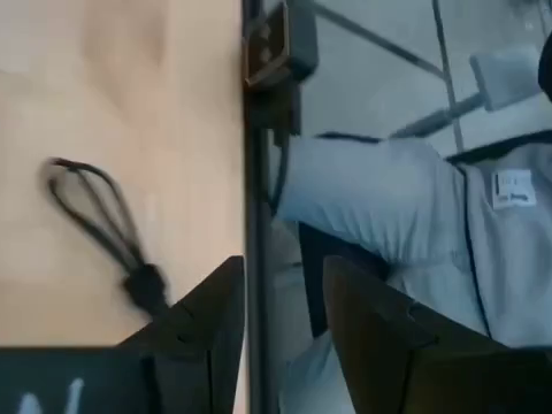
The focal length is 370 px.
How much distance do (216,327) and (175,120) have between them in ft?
0.63

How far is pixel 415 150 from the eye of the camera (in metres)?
0.65

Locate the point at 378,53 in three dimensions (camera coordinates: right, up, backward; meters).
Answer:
(0.471, 0.707, -1.746)

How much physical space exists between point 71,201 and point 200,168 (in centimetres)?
8.0

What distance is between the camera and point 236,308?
0.08 m

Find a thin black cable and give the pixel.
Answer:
(101,224)

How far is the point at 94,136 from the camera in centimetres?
20.1

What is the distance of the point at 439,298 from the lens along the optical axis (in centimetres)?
59.6

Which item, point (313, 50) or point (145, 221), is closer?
point (145, 221)

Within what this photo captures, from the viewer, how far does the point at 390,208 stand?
2.023 ft

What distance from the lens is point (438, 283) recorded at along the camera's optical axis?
60.1 centimetres

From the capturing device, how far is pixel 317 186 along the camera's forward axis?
0.59 meters

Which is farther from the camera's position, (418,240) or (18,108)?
(418,240)

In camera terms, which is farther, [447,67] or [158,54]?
[447,67]

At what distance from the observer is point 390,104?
5.574 ft

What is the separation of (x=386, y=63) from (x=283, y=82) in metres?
1.71

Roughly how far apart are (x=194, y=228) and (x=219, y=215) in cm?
1.9

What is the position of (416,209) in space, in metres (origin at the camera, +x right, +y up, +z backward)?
(0.228, -0.005, -0.619)
